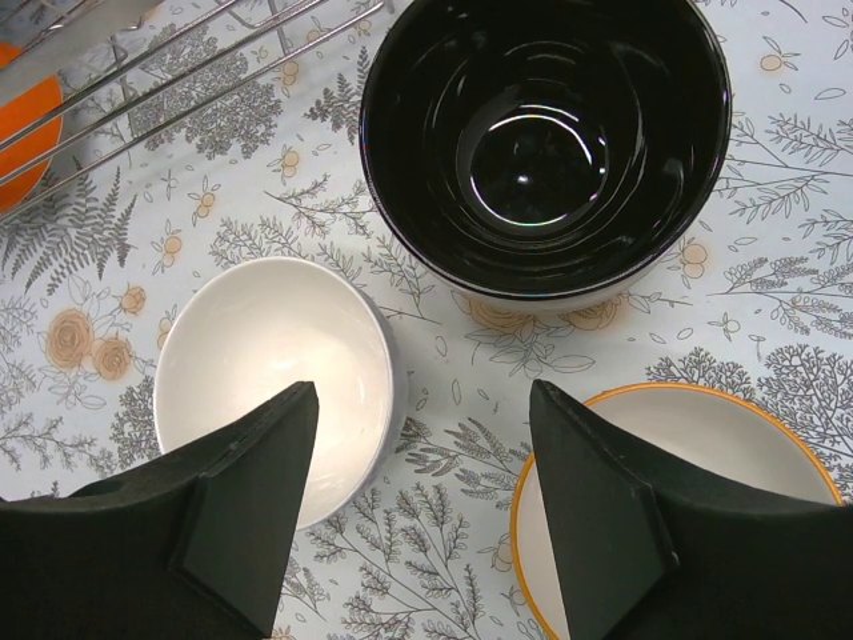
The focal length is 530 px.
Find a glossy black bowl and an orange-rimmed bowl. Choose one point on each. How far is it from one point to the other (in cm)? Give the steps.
Glossy black bowl: pixel (547, 136), depth ≈ 20.1 cm
Orange-rimmed bowl: pixel (703, 426), depth ≈ 19.7 cm
Gap across the image ≈ 12.5 cm
Depth gap = 20.1 - 19.7 = 0.4 cm
Total distance = √(gap across the image² + depth gap²) = √(12.5² + 0.4²) = 12.5 cm
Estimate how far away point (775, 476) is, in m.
0.192
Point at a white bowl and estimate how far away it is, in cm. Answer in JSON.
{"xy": [273, 323], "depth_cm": 26.7}
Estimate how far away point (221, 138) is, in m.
0.329
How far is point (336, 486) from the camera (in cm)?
23.9
